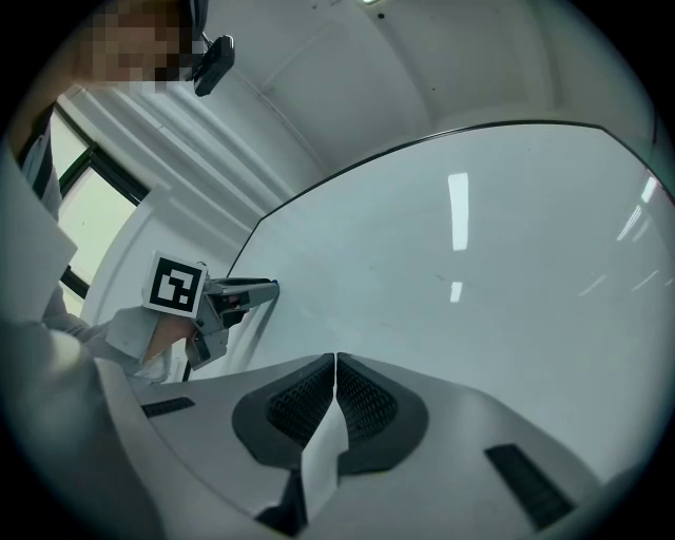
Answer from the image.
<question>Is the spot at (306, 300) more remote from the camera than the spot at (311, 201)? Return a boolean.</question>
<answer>False</answer>
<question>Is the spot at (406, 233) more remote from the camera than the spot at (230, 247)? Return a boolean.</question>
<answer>False</answer>
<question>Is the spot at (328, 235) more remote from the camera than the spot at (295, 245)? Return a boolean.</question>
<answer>False</answer>
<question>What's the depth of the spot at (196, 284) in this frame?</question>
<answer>Around 144 mm</answer>
